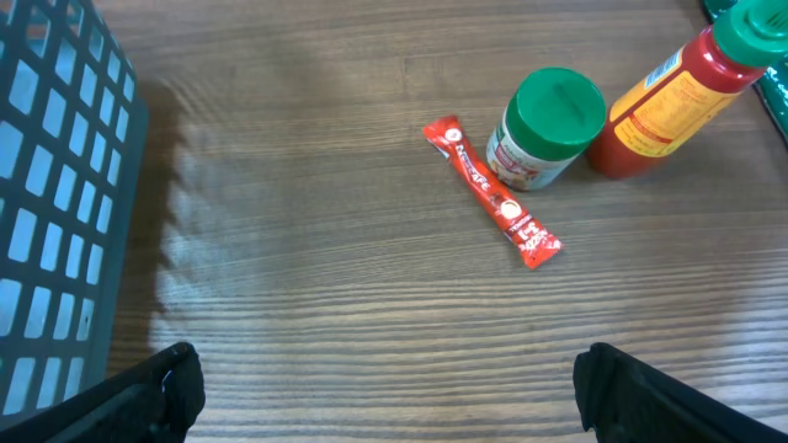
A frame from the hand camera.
Q: If the hand keeps moving straight where it points, how far until the fingertips are level with the bottle located at [660, 112]?
A: roughly 8.5 inches
Q: If the hand keeps moving straight where it points, how far until the fingertips are level with the red packet located at [537, 244]?
A: roughly 8.4 inches
Q: If the hand keeps moving straight where it points, how far until the fingertips are level with the basket located at [72, 106]?
A: roughly 7.0 inches
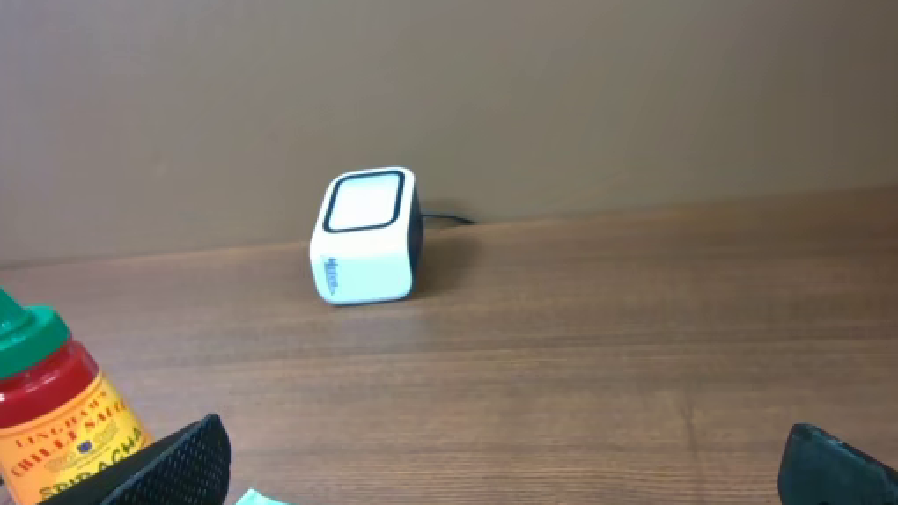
Q: If the hand keeps moving straight where it points, how far until the fingertips are level with the bottle located at [58, 426]?
A: roughly 4.2 inches
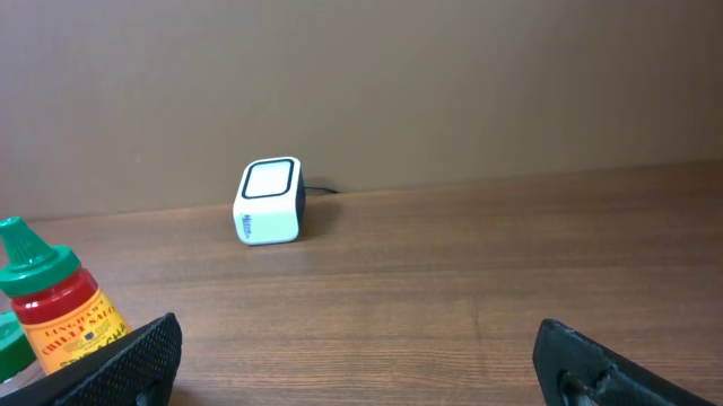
Q: If the hand keeps moving straight where it points, how far until the fingertips are level with the bottle located at [71, 320]?
A: roughly 4.2 inches
